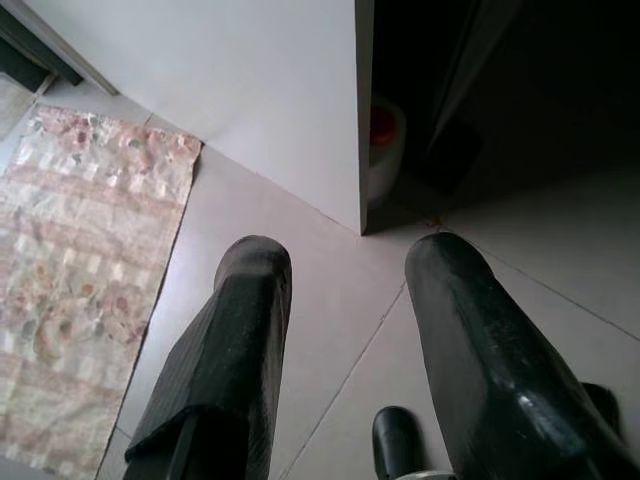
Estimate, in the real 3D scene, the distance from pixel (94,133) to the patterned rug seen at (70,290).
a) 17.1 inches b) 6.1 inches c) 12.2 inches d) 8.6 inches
c)

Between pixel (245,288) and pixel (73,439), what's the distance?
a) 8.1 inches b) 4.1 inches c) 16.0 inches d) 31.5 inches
d)

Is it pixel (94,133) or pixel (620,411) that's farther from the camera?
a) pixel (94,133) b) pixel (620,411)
a)

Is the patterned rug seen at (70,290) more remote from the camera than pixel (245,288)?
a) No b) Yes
b)

